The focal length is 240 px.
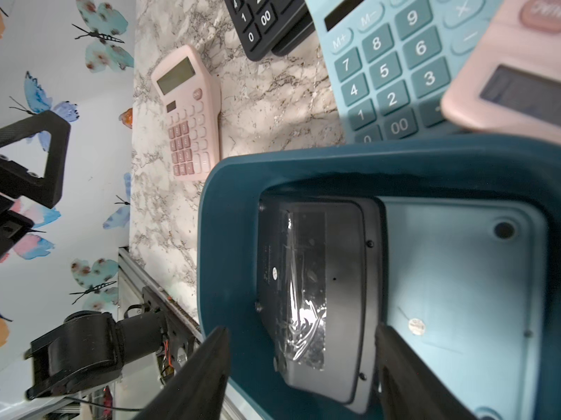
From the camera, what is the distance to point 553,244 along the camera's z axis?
93 millimetres

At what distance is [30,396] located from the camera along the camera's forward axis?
28.5 centimetres

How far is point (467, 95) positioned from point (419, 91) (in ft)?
0.162

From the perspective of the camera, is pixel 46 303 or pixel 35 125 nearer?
pixel 35 125

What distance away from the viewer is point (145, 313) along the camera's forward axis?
16.45 inches

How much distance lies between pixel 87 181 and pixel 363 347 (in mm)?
678

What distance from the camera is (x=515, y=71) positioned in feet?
0.272

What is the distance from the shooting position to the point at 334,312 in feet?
0.443

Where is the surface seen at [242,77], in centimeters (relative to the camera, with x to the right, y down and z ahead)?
(-4.3, -14.3, 27.5)

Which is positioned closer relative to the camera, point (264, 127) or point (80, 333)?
point (264, 127)

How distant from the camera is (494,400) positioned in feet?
0.338

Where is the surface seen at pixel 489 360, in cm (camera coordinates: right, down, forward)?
(9.9, 6.7, 10.4)

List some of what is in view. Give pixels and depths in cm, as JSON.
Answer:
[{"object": "black calculator", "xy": [322, 277], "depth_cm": 14.0}]

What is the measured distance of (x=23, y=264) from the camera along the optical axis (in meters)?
0.525

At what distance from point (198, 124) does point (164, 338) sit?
1.069 ft

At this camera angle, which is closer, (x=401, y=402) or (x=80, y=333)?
(x=401, y=402)

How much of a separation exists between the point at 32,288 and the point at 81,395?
35.8 centimetres

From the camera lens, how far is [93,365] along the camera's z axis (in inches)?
12.51
